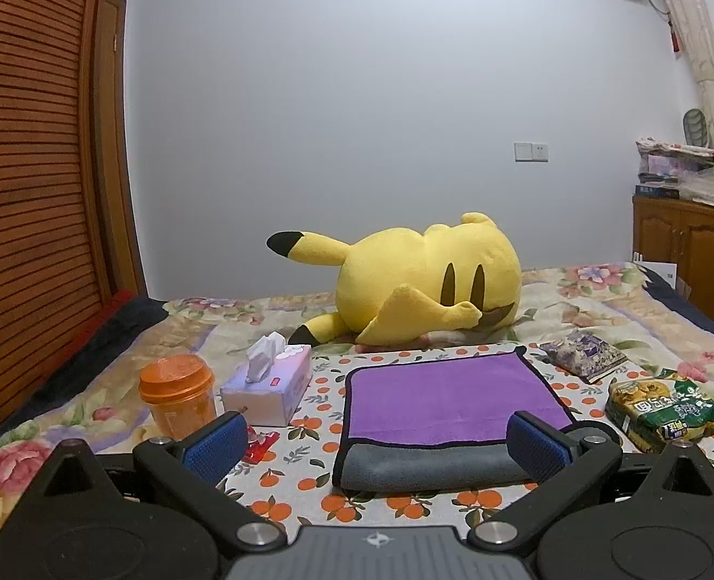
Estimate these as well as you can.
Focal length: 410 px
### From this vantage point, how far off is the spot at pixel 486,266 (feet)?
2.5 feet

### Tell me the distance from the viewpoint to the spot at pixel 603,24. In feet, please.
4.8 feet

### Depth estimate for the spot at pixel 127,142, please. In feet, please.
5.7 feet

### Estimate the true distance between the spot at pixel 183,76 and the spot at pixel 486,266. In feet, please.
5.8 feet

### How far is the spot at pixel 263,81 from me, looking through this camera (feet)?
5.5 feet

### Tell me if the spot at pixel 349,38 is beyond 2.5 feet from the camera.
yes

